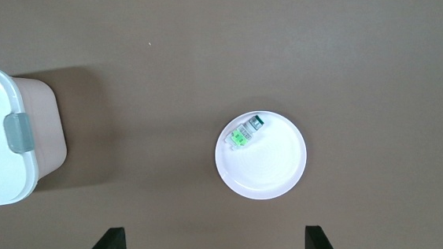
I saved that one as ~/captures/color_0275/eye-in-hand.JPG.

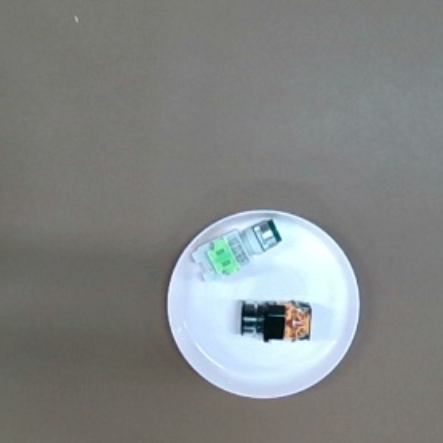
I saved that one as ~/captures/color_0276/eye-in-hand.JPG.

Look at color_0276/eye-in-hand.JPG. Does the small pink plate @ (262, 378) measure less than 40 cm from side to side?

yes

